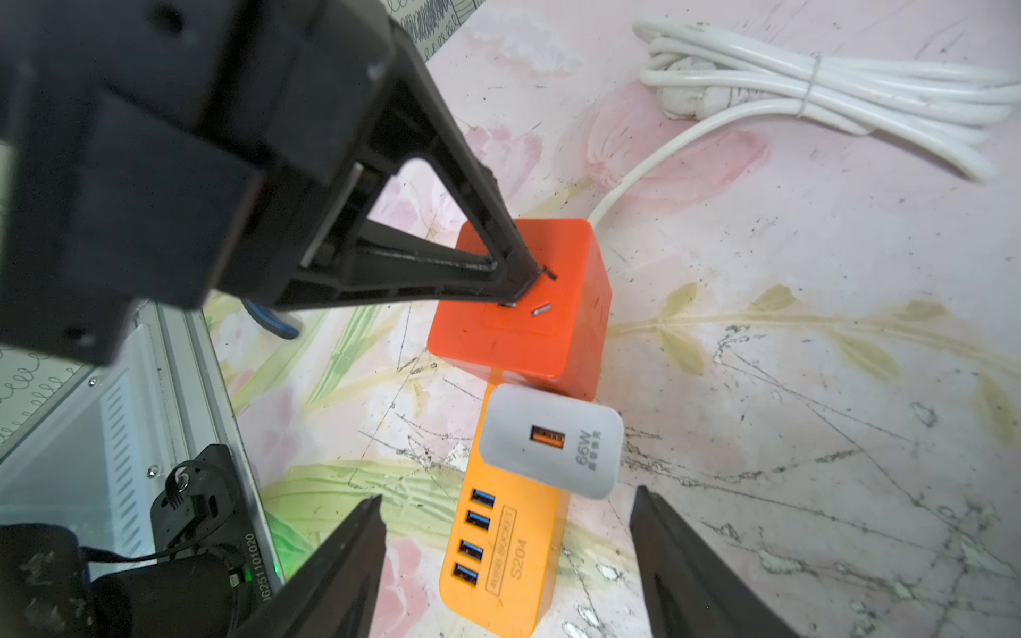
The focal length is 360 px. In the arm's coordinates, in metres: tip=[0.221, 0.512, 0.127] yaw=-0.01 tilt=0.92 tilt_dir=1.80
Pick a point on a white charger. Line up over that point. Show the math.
White charger: at (553, 439)
Where the gripper would land: (558, 504)
Error right in the picture ≈ 0.008 m
Error up in the picture ≈ 0.022 m
Picture right, in the arm's axes = (cos(yaw), sin(yaw)) = (cos(-0.01), sin(-0.01)) = (1.000, -0.010)
Picture up, in the arm's axes = (-sin(yaw), cos(yaw)) = (0.010, 1.000)
Move = error right × picture right + error up × picture up = 0.008 × (1.000, -0.010) + 0.022 × (0.010, 1.000) = (0.008, 0.022) m
Target = tip + move = (0.221, 0.512) + (0.008, 0.022) = (0.229, 0.534) m
Length of the move = √(0.008² + 0.022²) = 0.023 m
Lined up already (within 0.02 m)? 0.023 ≥ 0.02, so no
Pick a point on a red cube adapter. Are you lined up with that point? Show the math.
Red cube adapter: at (524, 327)
Where the gripper would land: (558, 504)
Error right in the picture ≈ -0.002 m
Error up in the picture ≈ 0.062 m
Picture right, in the arm's axes = (cos(yaw), sin(yaw)) = (cos(-0.01), sin(-0.01)) = (1.000, -0.010)
Picture up, in the arm's axes = (-sin(yaw), cos(yaw)) = (0.010, 1.000)
Move = error right × picture right + error up × picture up = -0.002 × (1.000, -0.010) + 0.062 × (0.010, 1.000) = (-0.001, 0.062) m
Target = tip + move = (0.221, 0.512) + (-0.001, 0.062) = (0.220, 0.574) m
Length of the move = √((-0.001)² + 0.062²) = 0.062 m
Lined up (within 0.02 m)? 0.062 ≥ 0.02, so no
